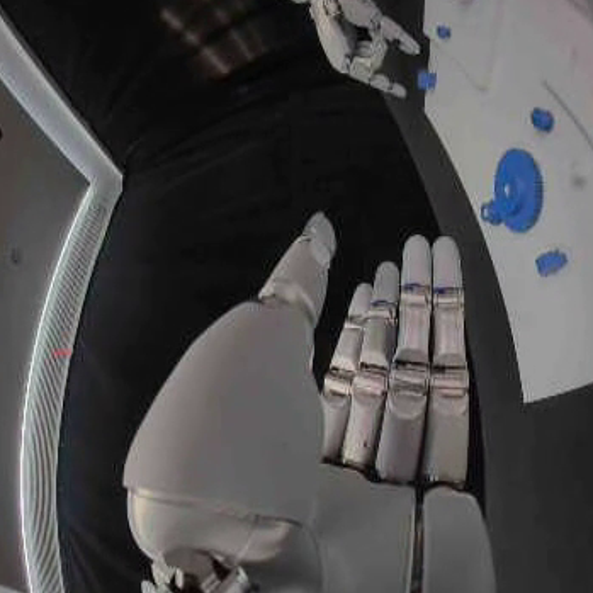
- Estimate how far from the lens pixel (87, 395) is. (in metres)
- 0.806 metres.
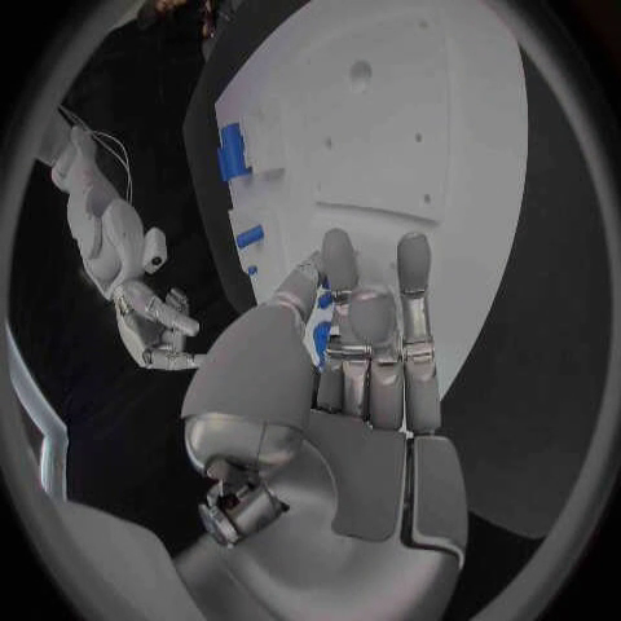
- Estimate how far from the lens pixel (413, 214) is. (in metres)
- 0.103 metres.
